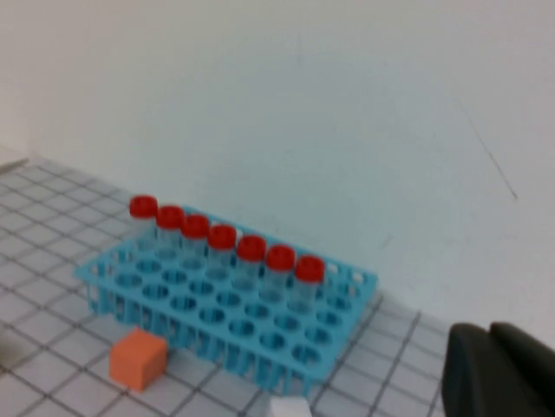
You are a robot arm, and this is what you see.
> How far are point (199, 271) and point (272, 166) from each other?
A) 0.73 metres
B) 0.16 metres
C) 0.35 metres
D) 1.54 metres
B) 0.16 metres
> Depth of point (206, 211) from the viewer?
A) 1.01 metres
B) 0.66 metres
B) 0.66 metres
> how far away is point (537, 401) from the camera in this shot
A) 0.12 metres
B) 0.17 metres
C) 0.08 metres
C) 0.08 metres
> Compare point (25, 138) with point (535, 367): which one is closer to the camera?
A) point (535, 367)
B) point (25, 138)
A) point (535, 367)
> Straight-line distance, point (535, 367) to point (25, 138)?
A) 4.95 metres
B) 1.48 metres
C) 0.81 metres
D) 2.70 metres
C) 0.81 metres
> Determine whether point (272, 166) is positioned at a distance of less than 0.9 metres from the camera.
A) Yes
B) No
A) Yes
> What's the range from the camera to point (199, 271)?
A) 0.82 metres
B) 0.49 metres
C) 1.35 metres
B) 0.49 metres
